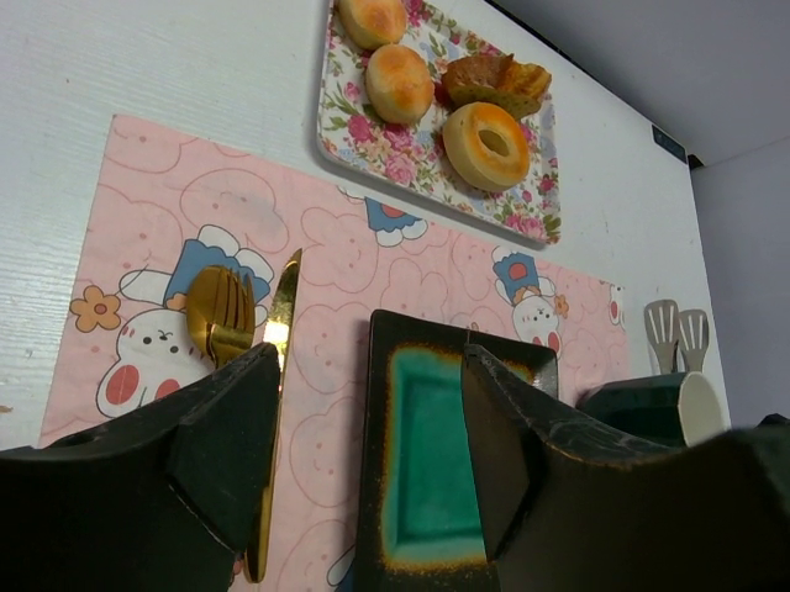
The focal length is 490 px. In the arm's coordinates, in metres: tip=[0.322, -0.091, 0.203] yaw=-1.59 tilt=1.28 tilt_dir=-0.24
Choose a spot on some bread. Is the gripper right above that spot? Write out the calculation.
Bread: pixel (486, 148)
Going straight down, the gripper lands at: (197, 406)
Error right in the image: about 0.210 m
Error up in the image: about 0.239 m
Image right, in the arm's axes = (cos(yaw), sin(yaw)) = (cos(-1.59), sin(-1.59)) = (-0.019, -1.000)
Image up, in the arm's axes = (-sin(yaw), cos(yaw)) = (1.000, -0.019)
Move = error right * image right + error up * image up = 0.210 * (-0.019, -1.000) + 0.239 * (1.000, -0.019) = (0.235, -0.215) m
Target = tip + move = (0.322, -0.091) + (0.235, -0.215) = (0.557, -0.306) m
Distance to move = sqrt(0.235^2 + (-0.215)^2) = 0.319 m
Lined up (within 0.02 m)? 0.319 >= 0.02, so no
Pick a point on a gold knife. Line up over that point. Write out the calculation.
Gold knife: pixel (280, 313)
Going straight down, the gripper lands at: (197, 406)
Error right in the image: about 0.047 m
Error up in the image: about 0.066 m
Image right, in the arm's axes = (cos(yaw), sin(yaw)) = (cos(-1.59), sin(-1.59)) = (-0.019, -1.000)
Image up, in the arm's axes = (-sin(yaw), cos(yaw)) = (1.000, -0.019)
Move = error right * image right + error up * image up = 0.047 * (-0.019, -1.000) + 0.066 * (1.000, -0.019) = (0.065, -0.048) m
Target = tip + move = (0.322, -0.091) + (0.065, -0.048) = (0.387, -0.139) m
Distance to move = sqrt(0.065^2 + (-0.048)^2) = 0.081 m
Already lined up (within 0.02 m)? 0.081 >= 0.02, so no
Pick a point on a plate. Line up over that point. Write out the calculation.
Plate: pixel (421, 533)
Going straight down, the gripper lands at: (197, 406)
Error right in the image: about 0.167 m
Error up in the image: about -0.082 m
Image right, in the arm's axes = (cos(yaw), sin(yaw)) = (cos(-1.59), sin(-1.59)) = (-0.019, -1.000)
Image up, in the arm's axes = (-sin(yaw), cos(yaw)) = (1.000, -0.019)
Move = error right * image right + error up * image up = 0.167 * (-0.019, -1.000) + (-0.082) * (1.000, -0.019) = (-0.085, -0.165) m
Target = tip + move = (0.322, -0.091) + (-0.085, -0.165) = (0.237, -0.256) m
Distance to move = sqrt((-0.085)^2 + (-0.165)^2) = 0.186 m
Already lined up (within 0.02 m)? 0.186 >= 0.02, so no
